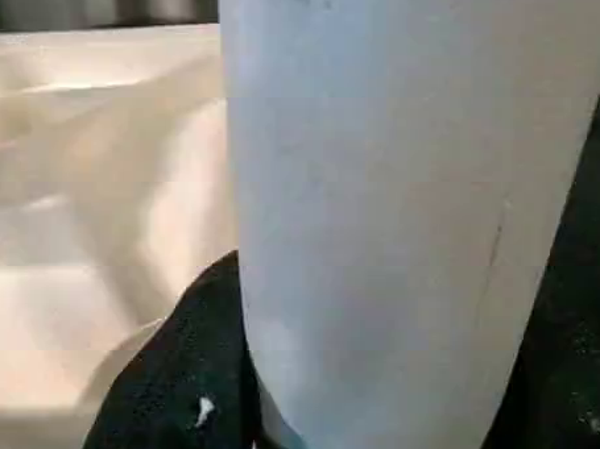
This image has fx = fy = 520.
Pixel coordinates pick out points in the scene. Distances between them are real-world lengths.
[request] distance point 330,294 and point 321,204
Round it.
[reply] 0.01 metres.
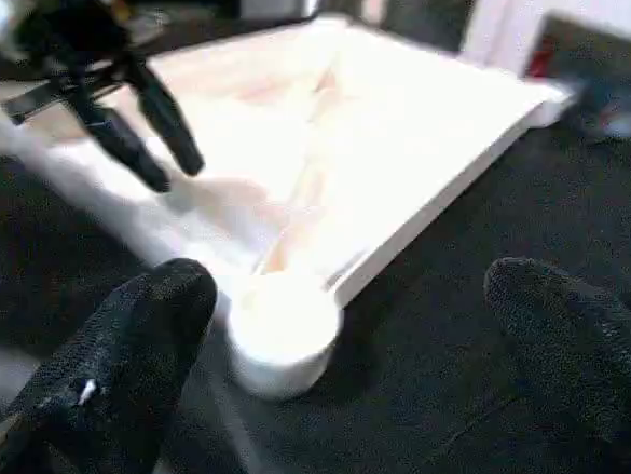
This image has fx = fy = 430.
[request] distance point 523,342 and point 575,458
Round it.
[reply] 0.02 metres.
